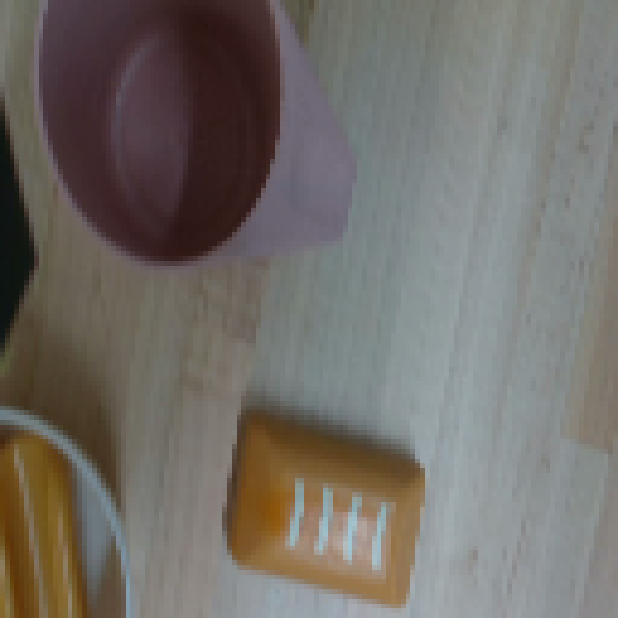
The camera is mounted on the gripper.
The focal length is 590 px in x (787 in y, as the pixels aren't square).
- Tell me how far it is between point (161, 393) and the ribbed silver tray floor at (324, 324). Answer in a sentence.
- I'd need a view that shows the ribbed silver tray floor, and this one doesn't.
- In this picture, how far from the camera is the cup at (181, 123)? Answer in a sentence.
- Measured from the camera, the cup at (181, 123) is 27.8 centimeters away.
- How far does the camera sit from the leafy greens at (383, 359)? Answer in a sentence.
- I can't tell, because I don't see any leafy greens.
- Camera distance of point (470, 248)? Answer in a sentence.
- Point (470, 248) has a depth from the camera of 29.2 centimeters.
